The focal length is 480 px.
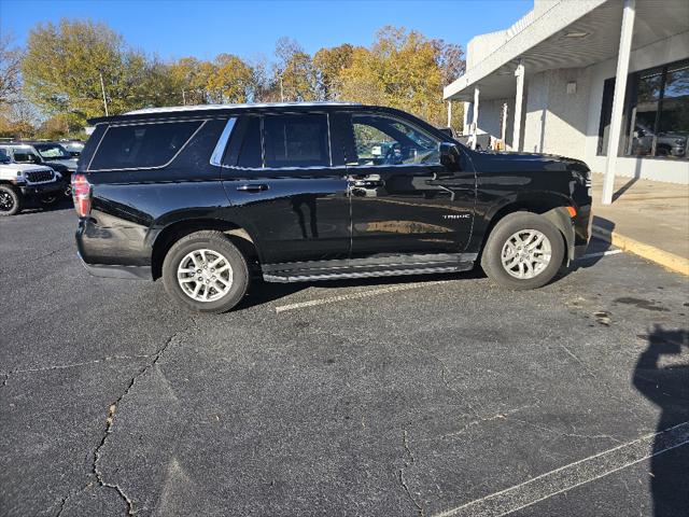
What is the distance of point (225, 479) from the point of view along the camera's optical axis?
2.47m

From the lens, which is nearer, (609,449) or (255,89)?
(609,449)

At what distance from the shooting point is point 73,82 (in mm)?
47656

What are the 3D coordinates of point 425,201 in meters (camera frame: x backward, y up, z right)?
(-4.73, 0.56, 0.80)

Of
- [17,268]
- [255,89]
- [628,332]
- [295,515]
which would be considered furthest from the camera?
[255,89]

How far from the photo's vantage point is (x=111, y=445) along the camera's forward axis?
2.77 meters

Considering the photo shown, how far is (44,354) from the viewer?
396 cm

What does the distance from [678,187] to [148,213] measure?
12071 millimetres

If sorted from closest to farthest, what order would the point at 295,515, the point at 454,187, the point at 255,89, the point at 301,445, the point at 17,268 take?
the point at 295,515 < the point at 301,445 < the point at 454,187 < the point at 17,268 < the point at 255,89

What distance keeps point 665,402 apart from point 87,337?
4.50 m

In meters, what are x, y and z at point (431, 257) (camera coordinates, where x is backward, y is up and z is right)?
(-4.93, 0.01, 0.89)

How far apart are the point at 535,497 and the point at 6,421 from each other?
315cm

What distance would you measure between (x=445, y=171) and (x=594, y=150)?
570 inches

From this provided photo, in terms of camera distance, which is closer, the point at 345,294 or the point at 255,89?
the point at 345,294

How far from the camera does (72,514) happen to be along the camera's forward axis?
228cm

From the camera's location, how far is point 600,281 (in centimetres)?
536

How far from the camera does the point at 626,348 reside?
147 inches

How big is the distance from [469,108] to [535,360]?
3251 centimetres

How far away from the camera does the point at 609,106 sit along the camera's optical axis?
15625 mm

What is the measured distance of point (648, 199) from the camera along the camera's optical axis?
9.98 metres

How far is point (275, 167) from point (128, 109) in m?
52.1

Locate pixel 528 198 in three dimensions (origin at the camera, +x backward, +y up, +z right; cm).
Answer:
(-492, 61, 189)

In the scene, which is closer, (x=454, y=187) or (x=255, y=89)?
(x=454, y=187)
